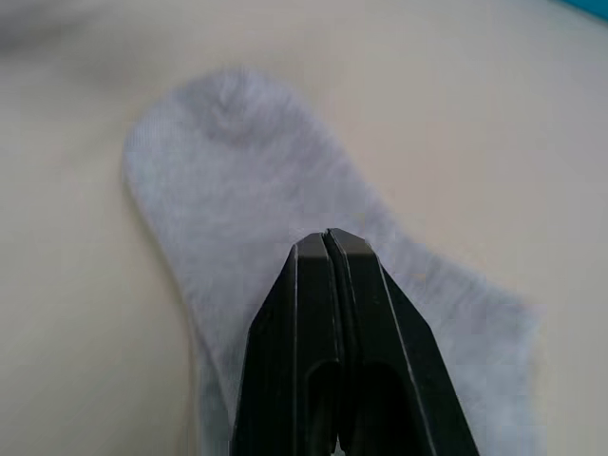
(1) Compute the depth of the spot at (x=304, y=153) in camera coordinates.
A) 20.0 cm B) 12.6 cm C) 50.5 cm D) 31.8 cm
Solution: B
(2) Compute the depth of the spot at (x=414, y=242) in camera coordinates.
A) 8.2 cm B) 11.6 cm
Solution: B
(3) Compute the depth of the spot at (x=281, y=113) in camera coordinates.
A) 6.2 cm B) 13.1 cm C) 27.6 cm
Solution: B
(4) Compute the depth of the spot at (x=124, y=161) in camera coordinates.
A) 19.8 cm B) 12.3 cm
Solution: B
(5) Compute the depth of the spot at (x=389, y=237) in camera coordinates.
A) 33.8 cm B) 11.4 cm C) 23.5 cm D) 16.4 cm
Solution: B
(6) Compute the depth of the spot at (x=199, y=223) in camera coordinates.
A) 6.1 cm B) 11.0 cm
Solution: B
